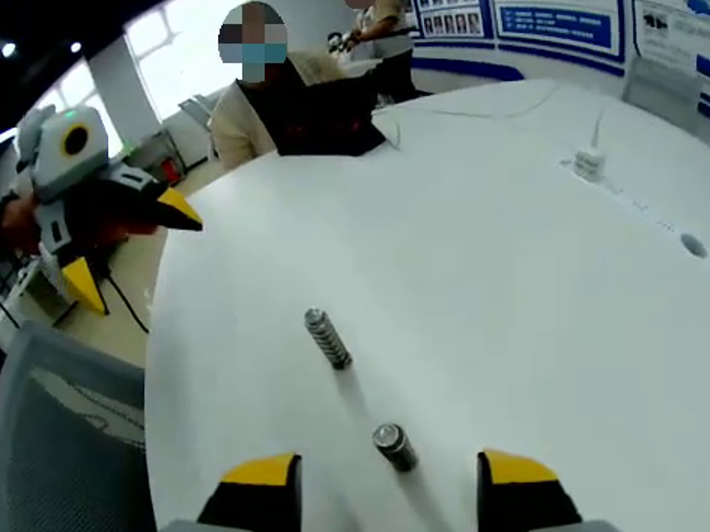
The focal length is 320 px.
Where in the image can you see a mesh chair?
(71, 445)

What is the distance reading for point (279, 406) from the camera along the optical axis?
214mm

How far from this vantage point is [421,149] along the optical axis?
469mm

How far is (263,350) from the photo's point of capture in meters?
0.26

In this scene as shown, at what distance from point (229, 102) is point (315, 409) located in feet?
2.85

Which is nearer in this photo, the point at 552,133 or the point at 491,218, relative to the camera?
the point at 491,218

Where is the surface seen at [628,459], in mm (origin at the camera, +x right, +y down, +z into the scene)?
(165, 113, 110)

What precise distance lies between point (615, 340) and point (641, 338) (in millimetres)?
25

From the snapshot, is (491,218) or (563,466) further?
(491,218)

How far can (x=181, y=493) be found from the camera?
0.570 feet

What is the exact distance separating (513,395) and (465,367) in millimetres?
39

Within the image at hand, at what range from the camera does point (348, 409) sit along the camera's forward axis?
199mm

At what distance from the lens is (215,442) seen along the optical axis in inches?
7.97

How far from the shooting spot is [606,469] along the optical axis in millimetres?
112

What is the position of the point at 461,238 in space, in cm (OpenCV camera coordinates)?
(10.1, -2.8, 29.3)

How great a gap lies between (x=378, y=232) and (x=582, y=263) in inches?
8.16

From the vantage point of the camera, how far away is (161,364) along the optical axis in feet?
0.93
